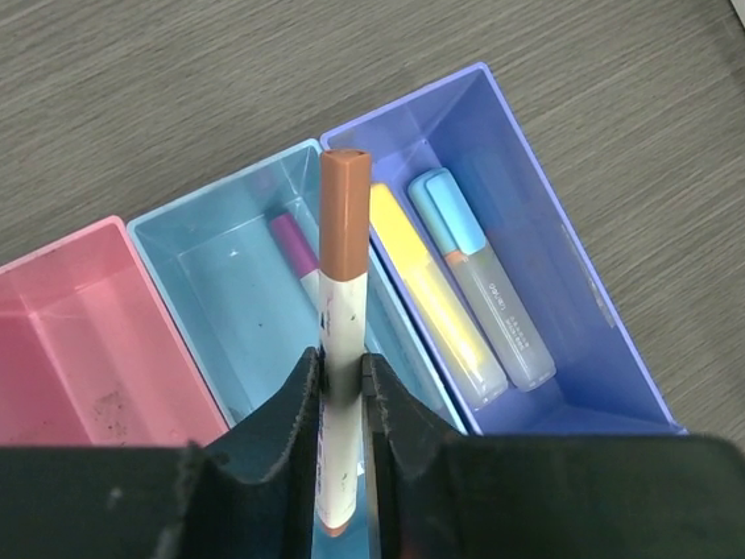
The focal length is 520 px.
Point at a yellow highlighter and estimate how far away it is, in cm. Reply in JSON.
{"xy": [475, 369], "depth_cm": 24.7}
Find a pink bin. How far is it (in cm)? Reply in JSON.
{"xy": [61, 350], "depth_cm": 23.7}
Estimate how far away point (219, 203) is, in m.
0.201
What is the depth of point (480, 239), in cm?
24.8
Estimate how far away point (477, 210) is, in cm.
25.4
